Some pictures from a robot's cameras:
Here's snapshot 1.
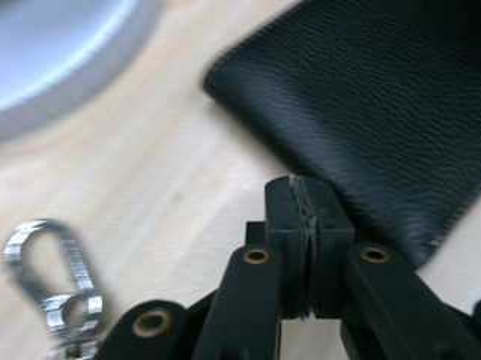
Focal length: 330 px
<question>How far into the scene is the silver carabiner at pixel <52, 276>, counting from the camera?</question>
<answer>It's about 0.12m away.</answer>
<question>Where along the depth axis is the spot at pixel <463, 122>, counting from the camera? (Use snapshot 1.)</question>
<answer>About 0.11m.</answer>
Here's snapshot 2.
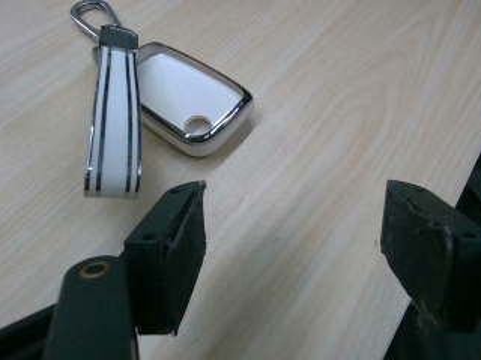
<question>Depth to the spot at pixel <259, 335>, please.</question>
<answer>Its depth is about 0.12m.</answer>
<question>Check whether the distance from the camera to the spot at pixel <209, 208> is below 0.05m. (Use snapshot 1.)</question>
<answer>no</answer>
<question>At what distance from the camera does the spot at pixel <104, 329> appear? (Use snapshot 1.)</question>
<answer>Close to 0.11m.</answer>
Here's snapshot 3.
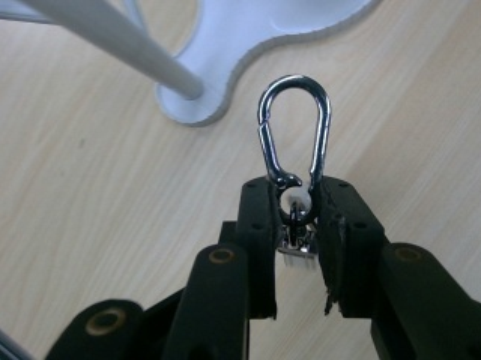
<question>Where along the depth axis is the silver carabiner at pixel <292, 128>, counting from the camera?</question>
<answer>Close to 0.26m.</answer>
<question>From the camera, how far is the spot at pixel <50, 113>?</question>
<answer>Roughly 0.31m.</answer>
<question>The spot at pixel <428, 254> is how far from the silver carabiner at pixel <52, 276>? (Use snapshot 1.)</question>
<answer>The distance is about 0.12m.</answer>
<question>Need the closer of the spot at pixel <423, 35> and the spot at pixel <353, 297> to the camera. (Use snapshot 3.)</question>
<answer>That's the spot at pixel <353, 297>.</answer>
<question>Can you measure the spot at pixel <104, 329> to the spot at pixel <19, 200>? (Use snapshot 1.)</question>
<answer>approx 0.06m</answer>
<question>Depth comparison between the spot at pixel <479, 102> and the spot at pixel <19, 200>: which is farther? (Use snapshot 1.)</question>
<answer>The spot at pixel <19, 200>, it's more distant.</answer>
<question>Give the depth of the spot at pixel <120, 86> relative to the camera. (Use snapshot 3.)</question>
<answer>Around 0.29m.</answer>
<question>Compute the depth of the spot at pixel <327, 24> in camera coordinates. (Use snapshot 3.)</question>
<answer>Close to 0.24m.</answer>
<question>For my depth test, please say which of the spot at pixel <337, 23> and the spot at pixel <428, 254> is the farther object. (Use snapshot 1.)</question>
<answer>The spot at pixel <337, 23>, by depth.</answer>
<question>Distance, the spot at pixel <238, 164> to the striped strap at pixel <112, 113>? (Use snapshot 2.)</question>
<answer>Somewhere around 0.06m.</answer>
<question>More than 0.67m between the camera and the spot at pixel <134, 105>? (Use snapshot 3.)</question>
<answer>no</answer>
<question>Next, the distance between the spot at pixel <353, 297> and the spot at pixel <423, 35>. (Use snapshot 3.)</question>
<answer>Roughly 0.24m in a straight line.</answer>
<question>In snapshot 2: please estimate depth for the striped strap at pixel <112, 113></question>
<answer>Approximately 0.12m.</answer>
